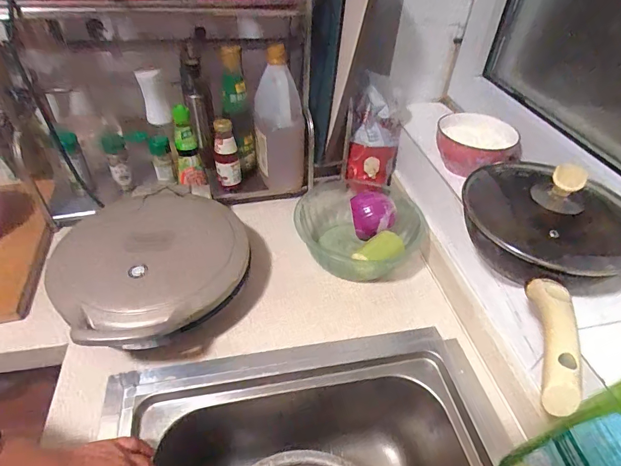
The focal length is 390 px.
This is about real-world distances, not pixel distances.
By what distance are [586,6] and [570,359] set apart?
0.719m

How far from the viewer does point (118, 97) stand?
3.044ft

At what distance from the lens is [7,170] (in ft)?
2.731

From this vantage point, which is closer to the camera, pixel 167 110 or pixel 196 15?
pixel 196 15

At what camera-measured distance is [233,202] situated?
0.776 metres

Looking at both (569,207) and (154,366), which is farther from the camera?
(154,366)

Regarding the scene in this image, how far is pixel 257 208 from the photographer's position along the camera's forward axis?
0.794 m

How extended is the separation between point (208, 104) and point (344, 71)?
0.247 meters

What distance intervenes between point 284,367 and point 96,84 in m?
0.797

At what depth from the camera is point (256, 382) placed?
0.519 metres

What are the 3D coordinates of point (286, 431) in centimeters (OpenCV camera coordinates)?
(-3.8, 31.2, 61.7)

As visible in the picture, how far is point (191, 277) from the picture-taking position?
0.523 metres

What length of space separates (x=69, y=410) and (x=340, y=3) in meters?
0.744

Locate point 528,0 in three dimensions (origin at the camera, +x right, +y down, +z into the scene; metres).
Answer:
(0.386, -0.413, 0.696)

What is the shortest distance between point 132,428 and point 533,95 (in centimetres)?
92.6

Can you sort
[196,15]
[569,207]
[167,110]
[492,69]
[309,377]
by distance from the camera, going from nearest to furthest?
1. [569,207]
2. [309,377]
3. [196,15]
4. [167,110]
5. [492,69]

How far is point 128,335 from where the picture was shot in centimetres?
43.8

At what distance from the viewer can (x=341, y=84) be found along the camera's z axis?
68.2 centimetres

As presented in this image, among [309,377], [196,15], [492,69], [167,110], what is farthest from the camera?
[492,69]

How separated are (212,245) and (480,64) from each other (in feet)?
2.041

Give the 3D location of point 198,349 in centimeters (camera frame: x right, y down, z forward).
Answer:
(-15.6, 16.2, 54.4)

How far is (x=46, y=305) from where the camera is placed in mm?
566

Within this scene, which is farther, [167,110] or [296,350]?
[167,110]
